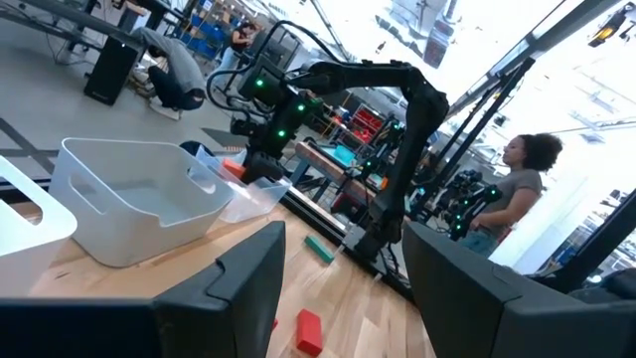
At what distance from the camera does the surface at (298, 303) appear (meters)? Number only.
0.48

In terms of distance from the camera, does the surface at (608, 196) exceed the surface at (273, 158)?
Yep.

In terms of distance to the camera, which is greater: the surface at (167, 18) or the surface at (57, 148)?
surface at (167, 18)

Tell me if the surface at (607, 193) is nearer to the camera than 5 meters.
Yep.

